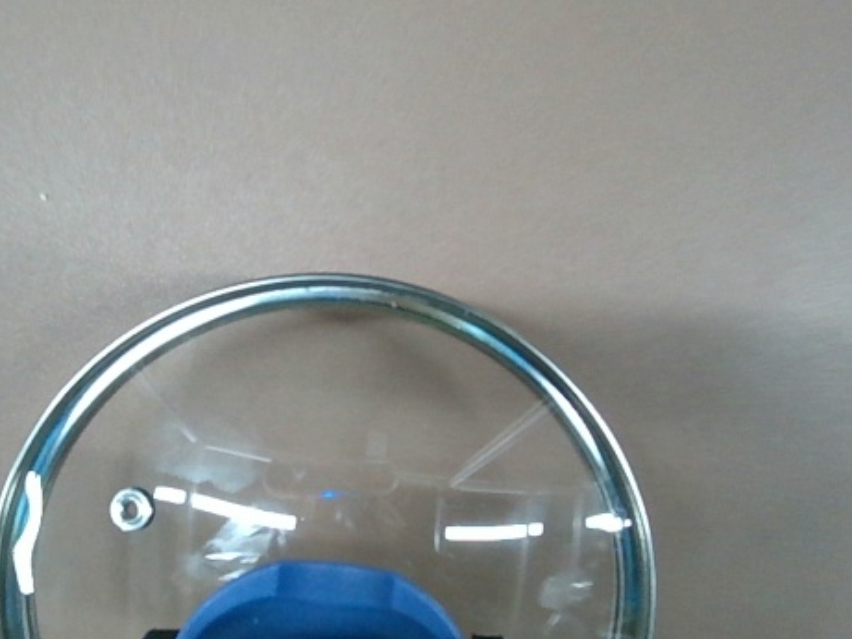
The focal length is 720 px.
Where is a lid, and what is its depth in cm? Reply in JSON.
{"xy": [316, 416], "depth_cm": 23.3}
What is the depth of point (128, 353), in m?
0.197
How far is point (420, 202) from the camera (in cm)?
22.0
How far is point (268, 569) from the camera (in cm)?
15.6
